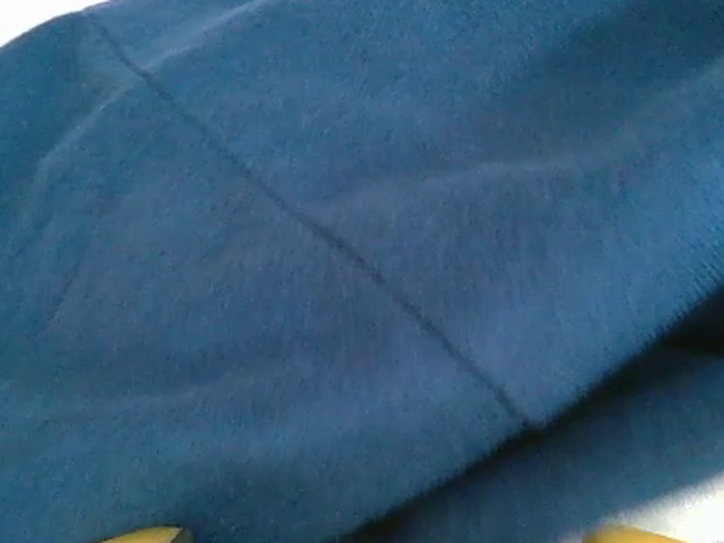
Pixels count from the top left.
> From point (277, 536), how far is point (120, 519) (mm)? Roughly is fine. Reply in plain English.
It's about 21 mm.
> How far does point (639, 530) sit from point (515, 527) (mm)? Roughly is fine. Reply in plain English.
Estimated: 15 mm.
> For this image, determine the depth of point (639, 530). Measure in mm. Roughly is fine. Reply in plain English.
Looks like 85 mm.
> Find the distance between point (687, 478) and the camera. Measure in mm. Roughly is fine. Reply in plain English.
It's 84 mm away.
> From this vantage point, how far off is point (596, 514) (mm)? Roughly is fine. Reply in plain English.
Looks like 87 mm.
> Straight-line distance, point (596, 514) to point (157, 530) (mm)? Roughly is fine. Reply in plain English.
I get 53 mm.
> Tell me if point (277, 536) is beyond 200 mm from the camera.
no
> I need to know if point (157, 530) is closer than 50 mm to the camera.
no
